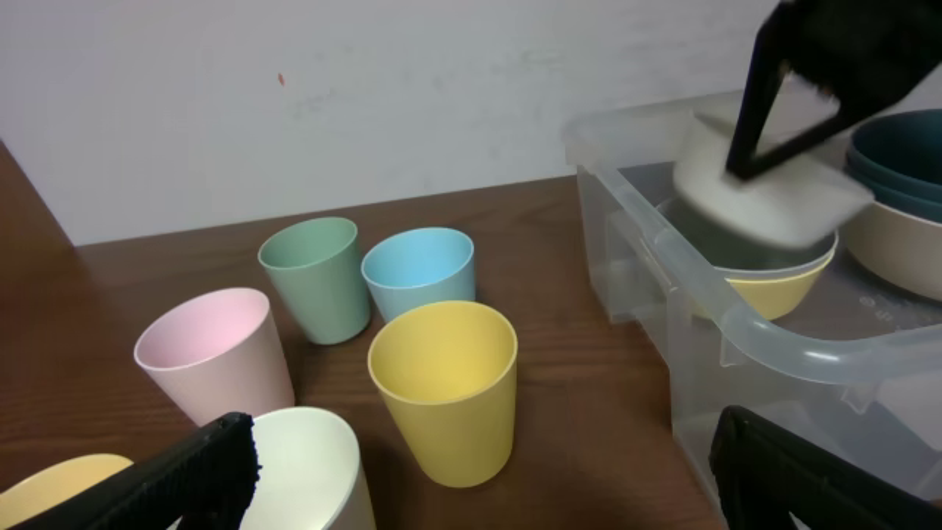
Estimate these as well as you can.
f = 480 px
If the robot picked up the dark blue bowl at x=894, y=152, it would carry it to the yellow cup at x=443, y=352 by moving it to the left in the frame.
Taking the yellow cup as reference, the beige bowl at x=894, y=240 appears on the right side in the photo.
For the yellow cup versus the dark blue bowl at x=894, y=152 in the camera frame, the vertical direction is down.
